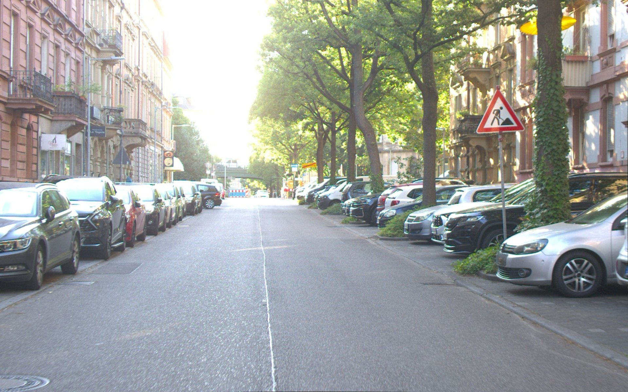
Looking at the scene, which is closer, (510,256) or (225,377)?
(225,377)

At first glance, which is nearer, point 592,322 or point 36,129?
point 592,322

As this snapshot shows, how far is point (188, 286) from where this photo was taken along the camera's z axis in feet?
51.8

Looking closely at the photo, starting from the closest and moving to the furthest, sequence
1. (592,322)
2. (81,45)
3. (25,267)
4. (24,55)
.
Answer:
(592,322) → (25,267) → (24,55) → (81,45)

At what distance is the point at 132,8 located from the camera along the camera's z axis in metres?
67.9

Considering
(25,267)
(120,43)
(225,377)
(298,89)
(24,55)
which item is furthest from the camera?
(298,89)

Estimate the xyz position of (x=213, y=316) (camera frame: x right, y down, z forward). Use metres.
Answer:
(-1.08, 1.35, 12.25)

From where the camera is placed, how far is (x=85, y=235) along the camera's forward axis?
18.3 metres

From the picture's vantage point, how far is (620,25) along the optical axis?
37.5 m

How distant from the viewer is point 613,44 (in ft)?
124

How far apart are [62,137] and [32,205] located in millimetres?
27522

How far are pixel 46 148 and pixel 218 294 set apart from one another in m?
29.5

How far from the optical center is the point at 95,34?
53948 mm

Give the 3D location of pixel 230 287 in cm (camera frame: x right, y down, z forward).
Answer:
(-114, 132, 1563)

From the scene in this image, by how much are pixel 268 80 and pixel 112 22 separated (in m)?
12.4

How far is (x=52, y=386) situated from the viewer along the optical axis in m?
8.22

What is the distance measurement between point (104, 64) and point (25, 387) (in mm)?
51108

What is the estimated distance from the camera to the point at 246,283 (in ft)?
53.1

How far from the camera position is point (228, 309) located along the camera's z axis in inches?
510

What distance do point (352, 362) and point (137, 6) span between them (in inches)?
2489

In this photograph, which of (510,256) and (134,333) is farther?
(510,256)

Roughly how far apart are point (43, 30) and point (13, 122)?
6.28 meters

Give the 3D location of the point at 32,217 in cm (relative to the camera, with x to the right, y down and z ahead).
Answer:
(-396, 35, 1588)
